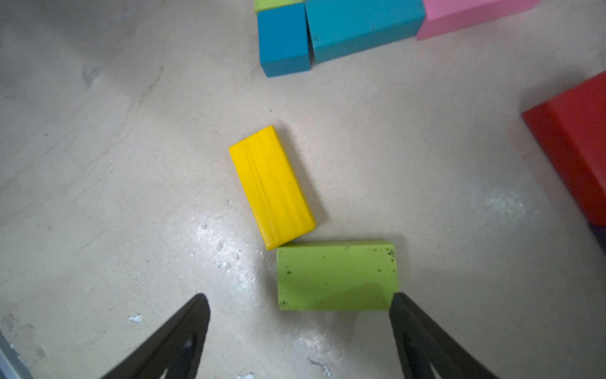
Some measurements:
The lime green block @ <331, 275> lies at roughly 10.9 cm from the camera.
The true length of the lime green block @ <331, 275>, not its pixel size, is 6.0 cm.
